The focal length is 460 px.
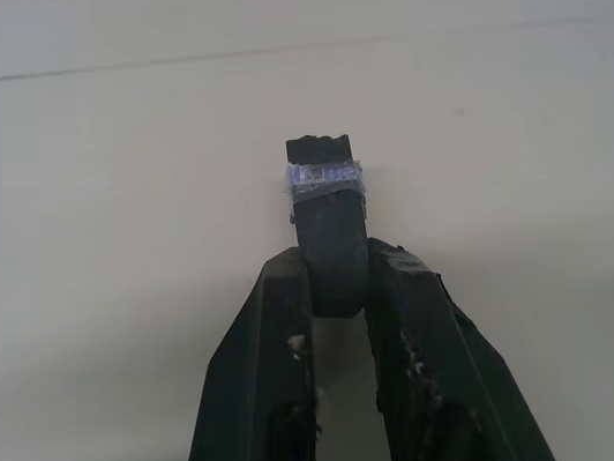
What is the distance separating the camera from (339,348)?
0.10 metres

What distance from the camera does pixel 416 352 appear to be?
0.216 feet

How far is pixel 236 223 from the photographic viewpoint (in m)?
0.12

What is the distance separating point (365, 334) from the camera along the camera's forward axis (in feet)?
0.34

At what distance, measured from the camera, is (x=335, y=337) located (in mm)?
103

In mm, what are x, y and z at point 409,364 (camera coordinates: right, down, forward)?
(15, 19, 66)

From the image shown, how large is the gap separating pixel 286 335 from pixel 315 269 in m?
0.02

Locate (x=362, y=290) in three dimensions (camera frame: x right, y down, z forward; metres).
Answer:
(0.011, 0.012, 0.090)

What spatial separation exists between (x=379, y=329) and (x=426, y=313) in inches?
0.57

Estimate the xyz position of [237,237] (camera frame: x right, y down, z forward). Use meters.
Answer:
(-0.019, 0.002, 0.122)

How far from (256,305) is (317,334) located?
3.3 centimetres

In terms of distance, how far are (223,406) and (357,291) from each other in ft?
0.12

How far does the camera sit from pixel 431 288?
0.250 feet

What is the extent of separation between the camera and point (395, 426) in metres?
0.07

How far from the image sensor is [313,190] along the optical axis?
9.4 centimetres

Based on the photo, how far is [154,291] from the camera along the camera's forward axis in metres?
0.12
